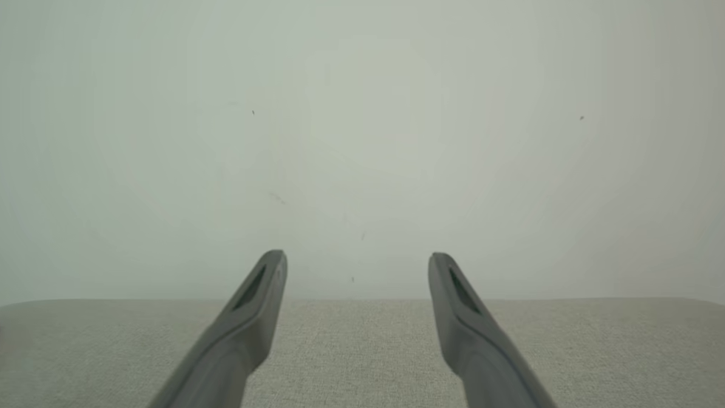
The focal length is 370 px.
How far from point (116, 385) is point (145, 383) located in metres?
0.028

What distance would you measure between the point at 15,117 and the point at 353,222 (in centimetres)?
68.8

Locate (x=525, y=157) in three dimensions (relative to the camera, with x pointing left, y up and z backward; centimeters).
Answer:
(-26.7, 7.6, -60.0)

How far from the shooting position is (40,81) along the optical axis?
0.647m

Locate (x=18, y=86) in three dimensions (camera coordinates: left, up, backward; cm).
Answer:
(65.1, 22.2, -65.4)

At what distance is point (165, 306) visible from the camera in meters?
0.466

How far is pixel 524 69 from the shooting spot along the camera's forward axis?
22.06 inches

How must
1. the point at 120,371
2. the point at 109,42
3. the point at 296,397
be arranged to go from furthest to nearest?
the point at 109,42
the point at 120,371
the point at 296,397

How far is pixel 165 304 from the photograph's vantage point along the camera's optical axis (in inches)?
18.52

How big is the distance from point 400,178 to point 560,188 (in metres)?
0.269

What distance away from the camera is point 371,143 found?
24.48 inches

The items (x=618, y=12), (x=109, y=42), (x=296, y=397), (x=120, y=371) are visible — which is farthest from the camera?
(x=109, y=42)

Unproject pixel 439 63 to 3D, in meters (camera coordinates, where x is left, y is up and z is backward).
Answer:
(-0.120, 0.220, -0.572)

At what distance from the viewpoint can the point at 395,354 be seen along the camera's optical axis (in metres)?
0.330

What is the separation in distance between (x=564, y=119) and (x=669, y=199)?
0.762 ft

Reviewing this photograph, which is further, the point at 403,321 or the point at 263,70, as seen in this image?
the point at 263,70

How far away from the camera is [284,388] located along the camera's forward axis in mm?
296

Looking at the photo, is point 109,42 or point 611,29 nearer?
point 611,29

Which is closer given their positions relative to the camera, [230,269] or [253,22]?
[253,22]

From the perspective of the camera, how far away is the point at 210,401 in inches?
2.72

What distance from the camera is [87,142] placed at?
0.676 m

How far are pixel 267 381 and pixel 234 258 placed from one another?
450 millimetres

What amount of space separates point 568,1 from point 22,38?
0.922m
